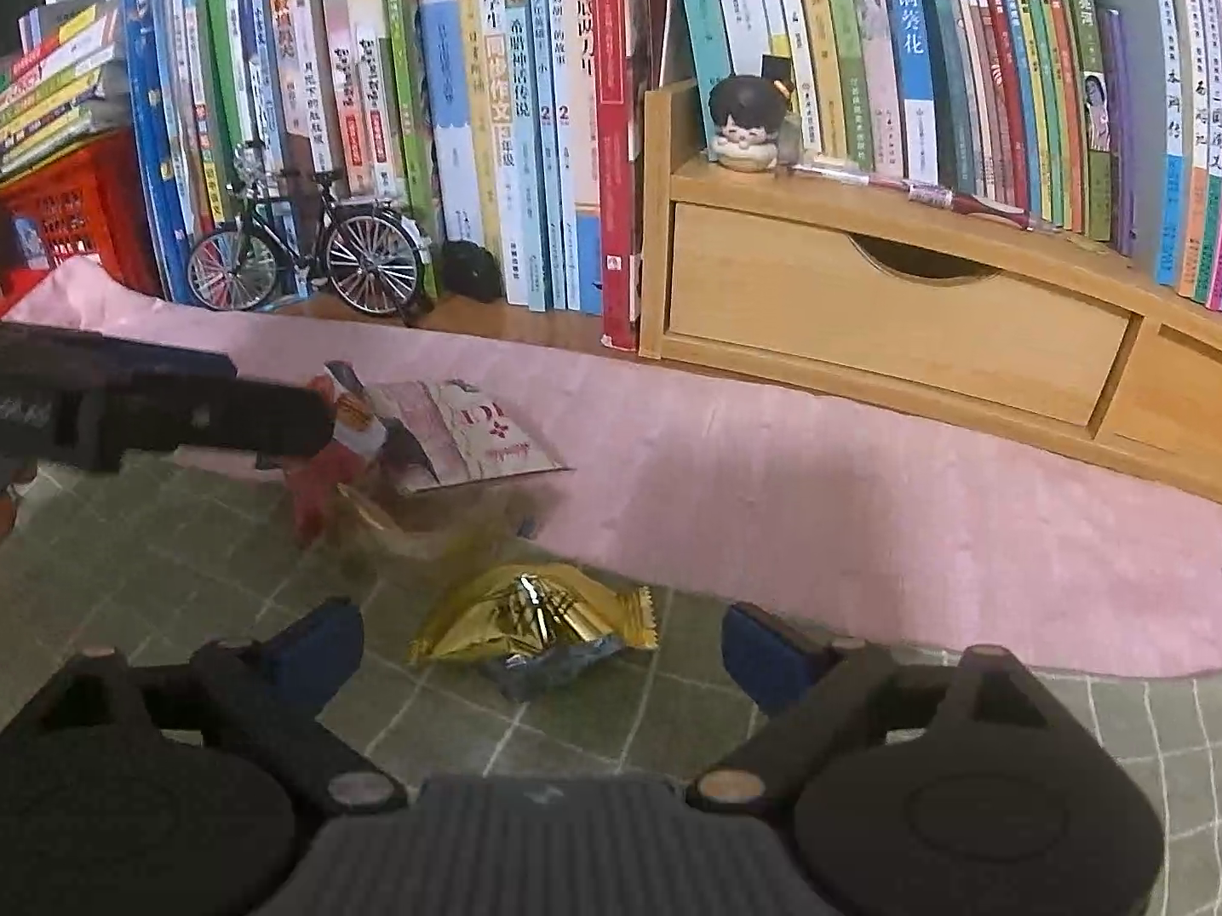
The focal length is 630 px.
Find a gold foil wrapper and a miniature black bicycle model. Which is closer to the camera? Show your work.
Gold foil wrapper: at (514, 608), depth ~ 16.3 cm
Miniature black bicycle model: at (368, 254), depth ~ 34.3 cm
Comparison: 16.3 < 34.3
Closer: gold foil wrapper
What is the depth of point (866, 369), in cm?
26.7
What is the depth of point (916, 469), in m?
0.223
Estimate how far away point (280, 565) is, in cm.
19.8
